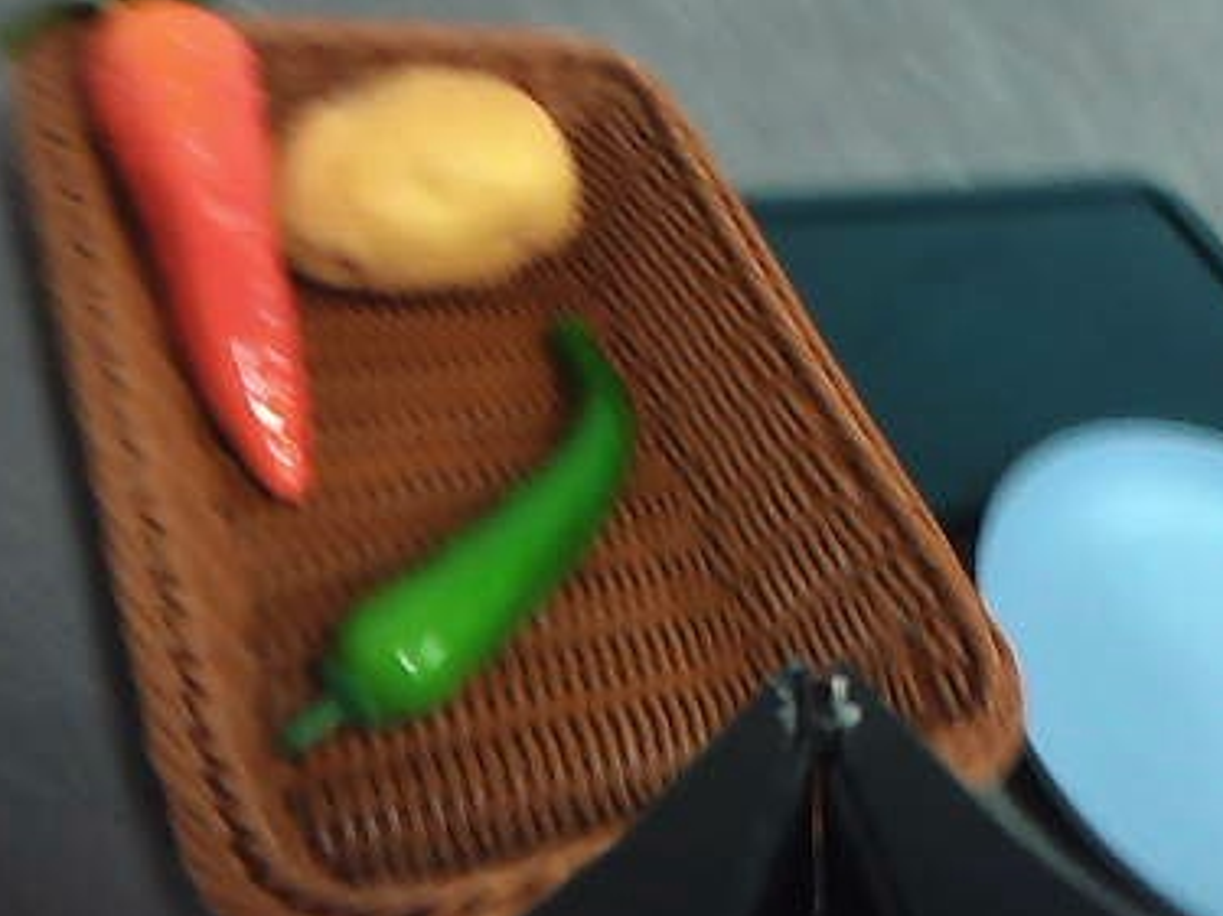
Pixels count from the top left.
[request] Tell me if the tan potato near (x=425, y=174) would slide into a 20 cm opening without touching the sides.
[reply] Yes.
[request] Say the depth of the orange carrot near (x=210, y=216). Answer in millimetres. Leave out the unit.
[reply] 387
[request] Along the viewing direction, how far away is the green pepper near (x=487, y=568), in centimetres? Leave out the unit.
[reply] 36.5
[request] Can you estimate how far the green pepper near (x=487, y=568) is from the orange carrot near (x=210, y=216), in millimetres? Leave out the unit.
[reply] 120
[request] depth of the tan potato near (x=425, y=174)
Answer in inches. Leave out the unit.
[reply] 16.5
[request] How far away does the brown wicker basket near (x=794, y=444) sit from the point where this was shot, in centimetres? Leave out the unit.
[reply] 42.2
